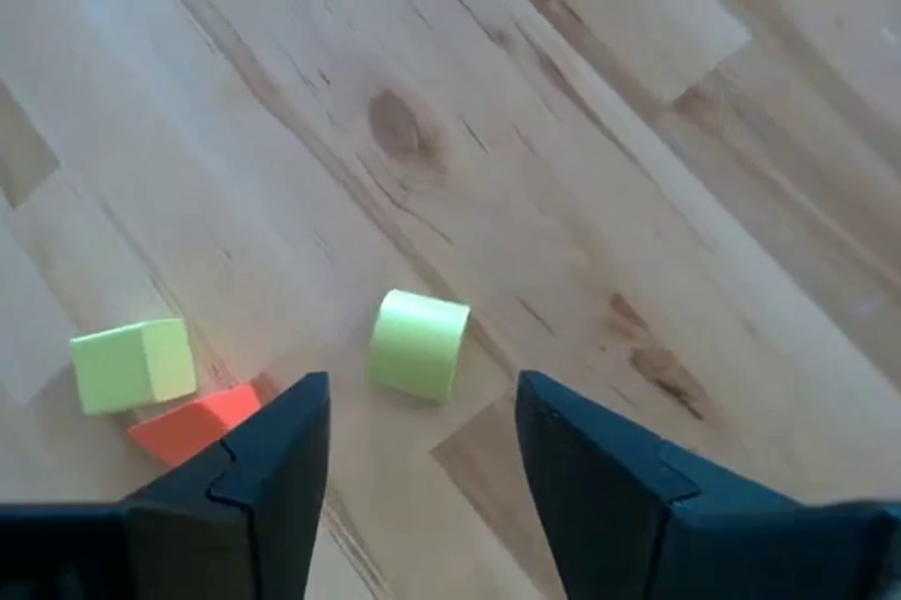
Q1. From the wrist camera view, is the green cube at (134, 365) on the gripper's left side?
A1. Yes.

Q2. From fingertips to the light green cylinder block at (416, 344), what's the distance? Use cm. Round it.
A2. 7

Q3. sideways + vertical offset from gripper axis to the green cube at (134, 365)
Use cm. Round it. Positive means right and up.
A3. -10, -3

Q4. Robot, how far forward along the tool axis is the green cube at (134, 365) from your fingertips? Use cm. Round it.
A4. 7

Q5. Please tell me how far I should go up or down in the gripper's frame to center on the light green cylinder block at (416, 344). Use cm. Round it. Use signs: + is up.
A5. -2

